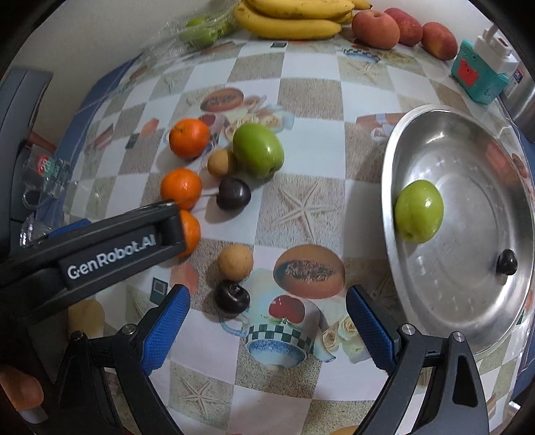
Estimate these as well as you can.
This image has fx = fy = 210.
1. If the green fruit located at [419, 210] tows the tan round fruit located at [220, 163] behind it, which way is the pair heading in the image, left or right?
(1) right
(2) left
(1) right
2. To make the green fruit located at [419, 210] bump the tan round fruit located at [220, 163] by a sideways shove, should the shove go leftward or rightward, as the camera sees it?
(1) rightward
(2) leftward
(2) leftward
